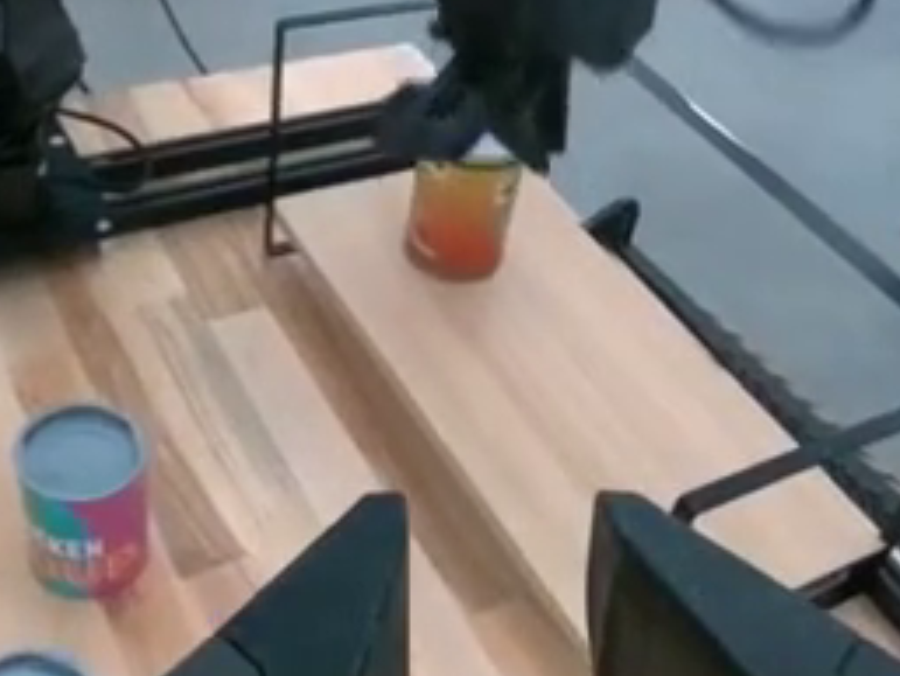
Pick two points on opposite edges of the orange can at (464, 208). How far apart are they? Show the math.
Actual span ≈ 6.4 cm
Opposite edges: (414, 194), (509, 222)
Span in pixels = √((509 - 414)² + (222 - 194)²) = 99 px
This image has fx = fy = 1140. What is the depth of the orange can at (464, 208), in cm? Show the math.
Distance from the camera = focal length × actual span / span in pixels = 1140 × 6.4 / 99 = 73.7 cm
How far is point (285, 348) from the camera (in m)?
0.759
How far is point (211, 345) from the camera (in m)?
0.751
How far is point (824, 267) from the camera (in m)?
2.384
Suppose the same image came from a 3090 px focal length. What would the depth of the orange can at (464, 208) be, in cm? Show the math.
Distance from the camera = focal length × actual span / span in pixels = 3090 × 6.4 / 99 = 199.8 cm
